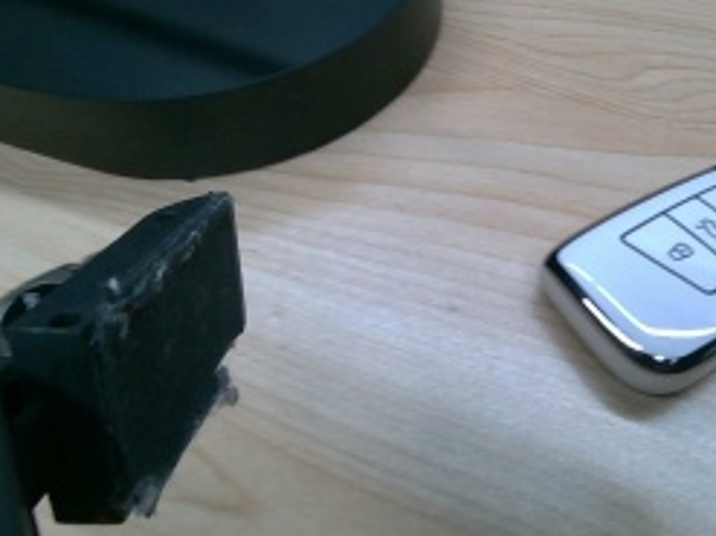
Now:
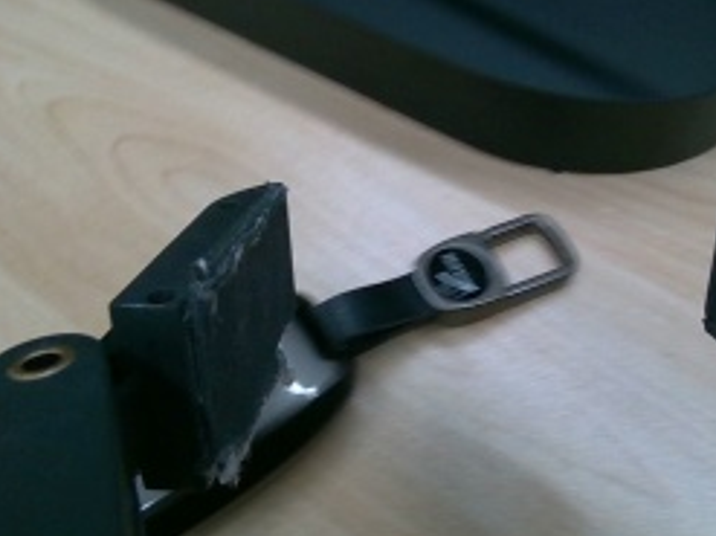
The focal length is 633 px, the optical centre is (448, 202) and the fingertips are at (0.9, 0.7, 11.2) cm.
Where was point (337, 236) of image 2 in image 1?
out of view
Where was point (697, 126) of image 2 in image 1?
[336, 97]
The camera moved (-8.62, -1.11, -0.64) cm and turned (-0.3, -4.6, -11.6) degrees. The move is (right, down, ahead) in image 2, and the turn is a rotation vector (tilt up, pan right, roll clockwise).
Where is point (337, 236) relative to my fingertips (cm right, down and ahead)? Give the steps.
In image 1: out of view, so can't triangulate
Estimated depth ≈ 17.0 cm
Right of the camera = (x - centre x) · depth / focal length = (337 - 448) · 17.0 / 633 = -3.0 cm
Down from the camera = (y - centre y) · depth / focal length = (236 - 202) · 17.0 / 633 = 0.9 cm
Offset = (right, down, depth) - fingertips = (-3.0, 0.9, 17.0) - (0.9, 0.7, 11.2) = (-3.9, 0.2, 5.8) cm
Between the fingers? no
